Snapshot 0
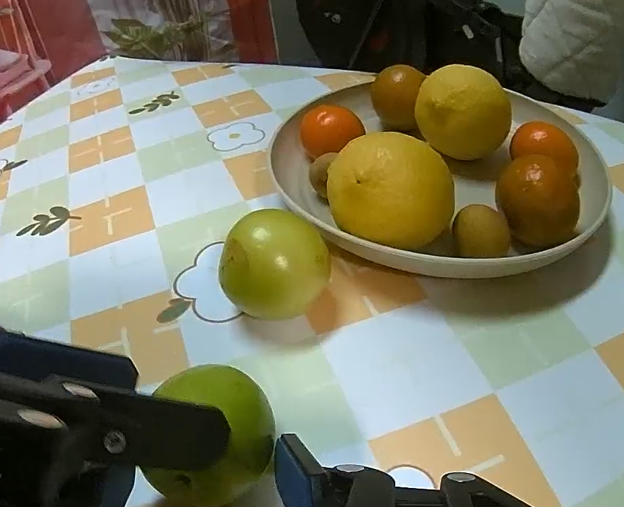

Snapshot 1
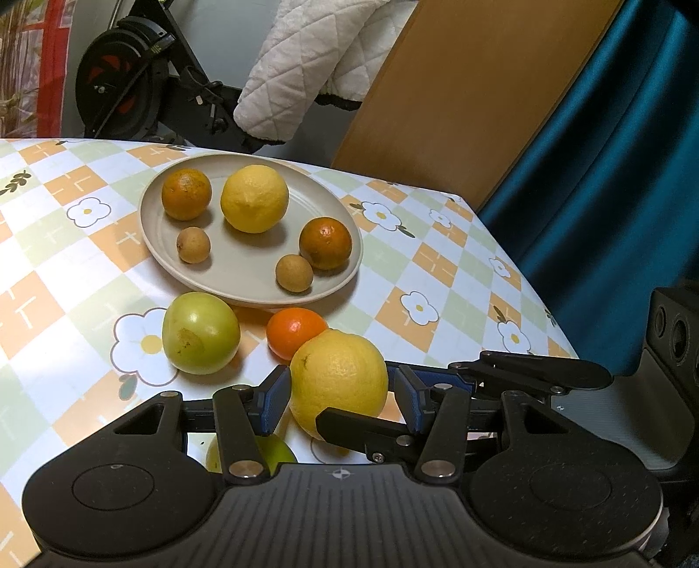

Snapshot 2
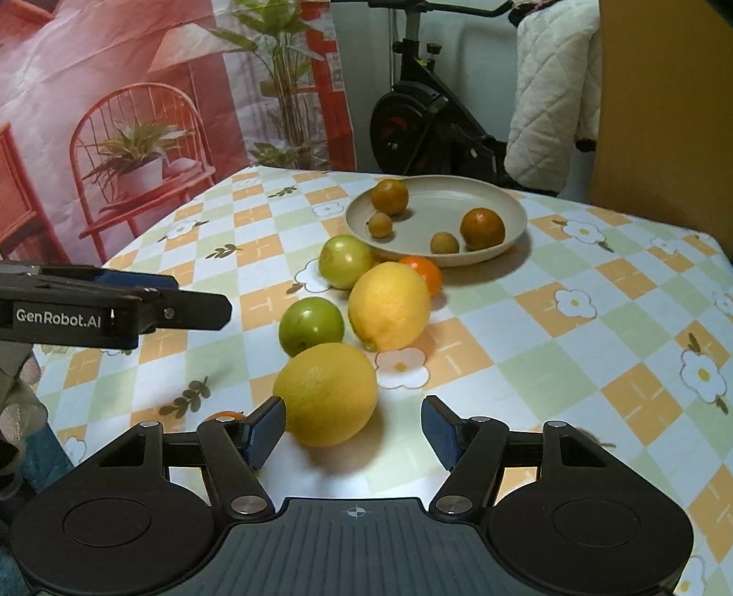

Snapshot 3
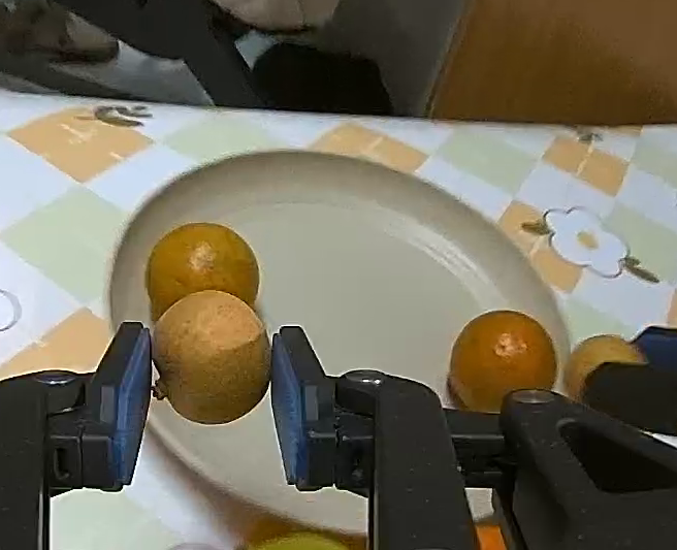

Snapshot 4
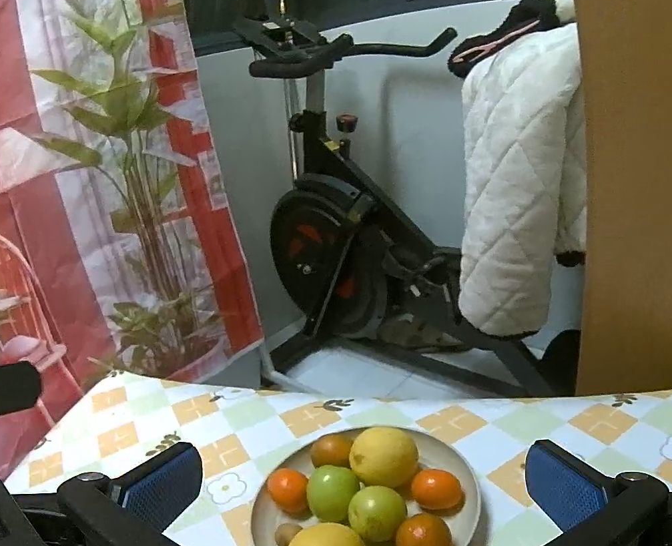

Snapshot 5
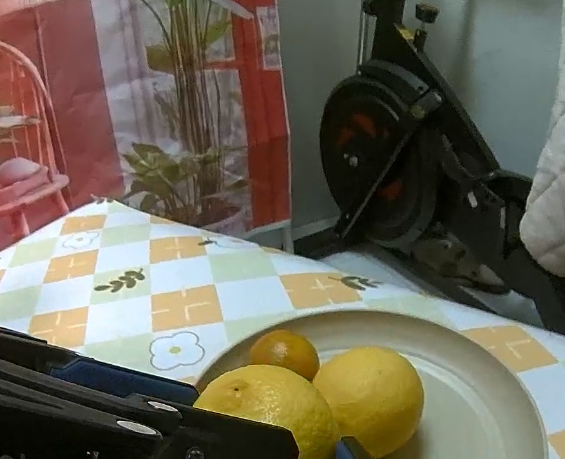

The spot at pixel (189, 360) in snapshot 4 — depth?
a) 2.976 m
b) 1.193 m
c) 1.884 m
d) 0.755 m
b) 1.193 m
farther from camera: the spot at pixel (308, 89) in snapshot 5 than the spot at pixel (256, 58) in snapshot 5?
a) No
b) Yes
b) Yes
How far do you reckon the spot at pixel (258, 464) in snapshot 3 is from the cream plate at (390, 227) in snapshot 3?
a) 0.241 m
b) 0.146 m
b) 0.146 m
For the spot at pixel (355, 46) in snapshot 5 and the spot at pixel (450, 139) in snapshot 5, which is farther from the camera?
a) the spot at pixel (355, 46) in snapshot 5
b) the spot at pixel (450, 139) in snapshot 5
a) the spot at pixel (355, 46) in snapshot 5
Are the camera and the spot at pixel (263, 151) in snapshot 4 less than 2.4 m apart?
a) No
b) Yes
b) Yes
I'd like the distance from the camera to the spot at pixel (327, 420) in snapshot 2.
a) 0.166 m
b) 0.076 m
a) 0.166 m
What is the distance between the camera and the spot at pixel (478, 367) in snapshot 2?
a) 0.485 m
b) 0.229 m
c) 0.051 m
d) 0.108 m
b) 0.229 m
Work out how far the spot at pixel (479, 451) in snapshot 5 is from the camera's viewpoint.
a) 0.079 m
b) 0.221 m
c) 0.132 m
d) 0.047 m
b) 0.221 m
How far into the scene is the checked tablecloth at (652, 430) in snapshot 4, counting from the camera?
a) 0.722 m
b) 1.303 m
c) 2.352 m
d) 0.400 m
d) 0.400 m
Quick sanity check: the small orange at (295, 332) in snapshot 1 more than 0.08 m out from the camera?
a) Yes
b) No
a) Yes
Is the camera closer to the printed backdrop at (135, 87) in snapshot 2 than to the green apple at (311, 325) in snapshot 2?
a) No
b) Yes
a) No
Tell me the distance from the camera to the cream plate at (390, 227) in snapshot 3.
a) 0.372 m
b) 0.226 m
a) 0.372 m
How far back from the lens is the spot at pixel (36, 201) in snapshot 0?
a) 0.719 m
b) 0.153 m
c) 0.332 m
c) 0.332 m
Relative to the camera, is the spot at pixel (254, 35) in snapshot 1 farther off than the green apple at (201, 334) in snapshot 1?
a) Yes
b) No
a) Yes
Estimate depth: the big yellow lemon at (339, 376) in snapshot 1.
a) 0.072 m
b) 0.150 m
b) 0.150 m
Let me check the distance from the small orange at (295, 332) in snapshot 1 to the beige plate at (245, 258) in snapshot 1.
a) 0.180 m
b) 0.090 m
b) 0.090 m
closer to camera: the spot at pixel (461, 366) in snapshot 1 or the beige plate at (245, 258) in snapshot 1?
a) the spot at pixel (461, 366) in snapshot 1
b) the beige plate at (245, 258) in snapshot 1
a) the spot at pixel (461, 366) in snapshot 1
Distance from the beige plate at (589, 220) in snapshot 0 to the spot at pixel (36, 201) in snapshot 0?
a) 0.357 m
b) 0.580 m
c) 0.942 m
a) 0.357 m
